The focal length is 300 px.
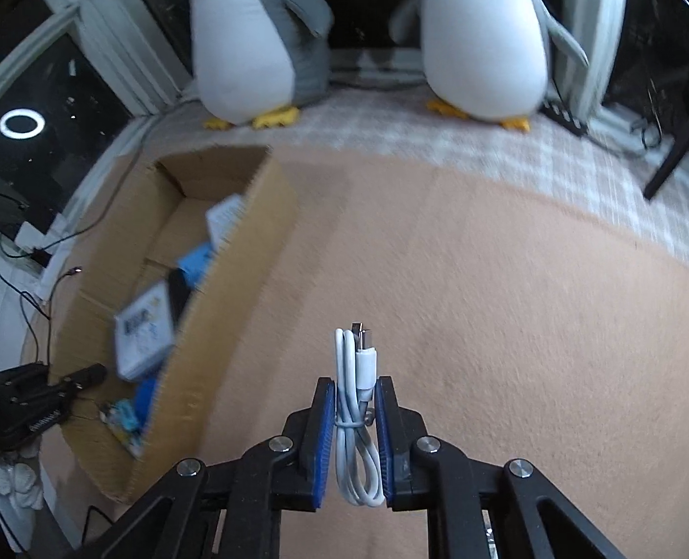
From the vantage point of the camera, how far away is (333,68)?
0.349 metres

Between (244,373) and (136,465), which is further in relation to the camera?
(244,373)

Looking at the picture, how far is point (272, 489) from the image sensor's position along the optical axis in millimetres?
59

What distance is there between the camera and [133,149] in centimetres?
45.0

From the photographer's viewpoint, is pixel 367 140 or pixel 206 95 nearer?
pixel 367 140

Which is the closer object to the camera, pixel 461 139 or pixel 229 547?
pixel 229 547

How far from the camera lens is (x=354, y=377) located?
11.2cm

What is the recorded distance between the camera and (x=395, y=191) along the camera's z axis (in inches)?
9.09

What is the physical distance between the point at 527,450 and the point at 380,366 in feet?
0.346

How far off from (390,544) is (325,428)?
0.117m

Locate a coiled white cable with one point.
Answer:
[357,360]

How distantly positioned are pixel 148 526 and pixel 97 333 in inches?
10.72

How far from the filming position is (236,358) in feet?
0.655

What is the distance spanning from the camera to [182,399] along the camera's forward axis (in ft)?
0.492

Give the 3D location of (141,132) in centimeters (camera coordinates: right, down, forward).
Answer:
(-42.3, -32.1, 47.6)

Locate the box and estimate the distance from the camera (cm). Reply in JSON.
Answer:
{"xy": [215, 321], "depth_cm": 17.1}

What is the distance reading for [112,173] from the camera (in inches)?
16.97

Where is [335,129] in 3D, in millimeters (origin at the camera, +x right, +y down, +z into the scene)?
(-10, -157, 289)

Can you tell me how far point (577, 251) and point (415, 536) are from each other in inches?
8.66
